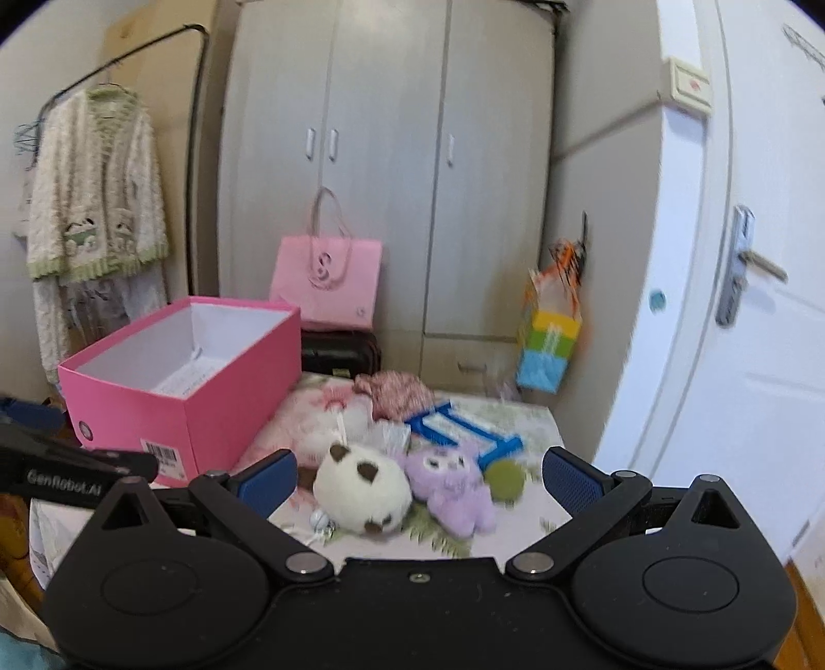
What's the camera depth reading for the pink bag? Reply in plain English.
Approximately 105.5 cm.
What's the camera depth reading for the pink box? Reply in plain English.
Approximately 45.1 cm.
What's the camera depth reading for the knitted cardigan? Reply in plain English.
Approximately 88.4 cm.
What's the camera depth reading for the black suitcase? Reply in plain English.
Approximately 104.0 cm.
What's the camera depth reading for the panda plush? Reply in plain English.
Approximately 28.2 cm.
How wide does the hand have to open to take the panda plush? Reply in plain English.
Probably around 8.1 cm.
